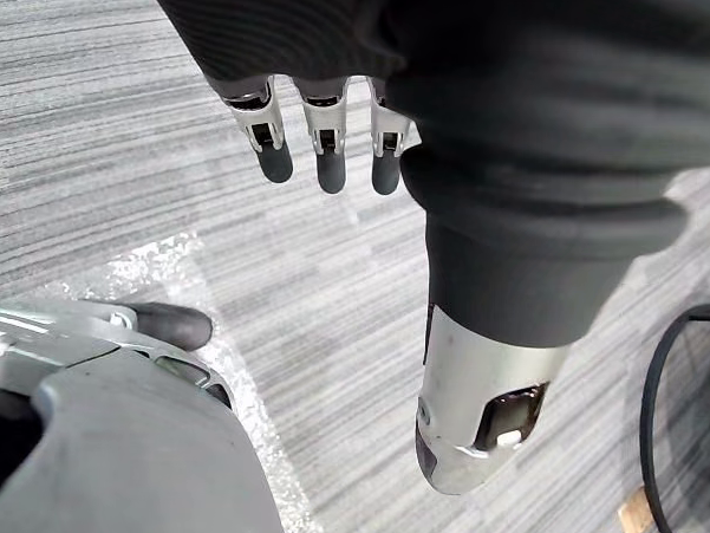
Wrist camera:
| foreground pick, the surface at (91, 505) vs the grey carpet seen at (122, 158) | the surface at (91, 505) |
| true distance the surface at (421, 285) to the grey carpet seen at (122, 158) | 51 cm |
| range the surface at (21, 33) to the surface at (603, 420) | 130 cm |
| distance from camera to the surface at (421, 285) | 68 cm |
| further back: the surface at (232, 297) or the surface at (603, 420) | the surface at (603, 420) |
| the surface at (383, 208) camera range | 65 cm |
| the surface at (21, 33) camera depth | 48 cm |
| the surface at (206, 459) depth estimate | 15 cm |
